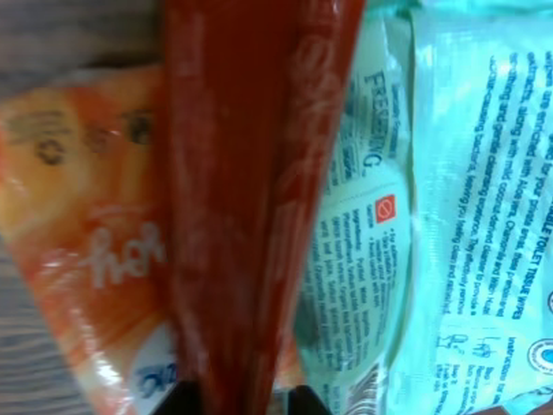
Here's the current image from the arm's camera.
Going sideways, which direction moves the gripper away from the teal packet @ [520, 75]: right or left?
left
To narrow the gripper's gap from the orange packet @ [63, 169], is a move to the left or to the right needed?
left
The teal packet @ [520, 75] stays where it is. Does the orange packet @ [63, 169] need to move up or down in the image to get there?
up
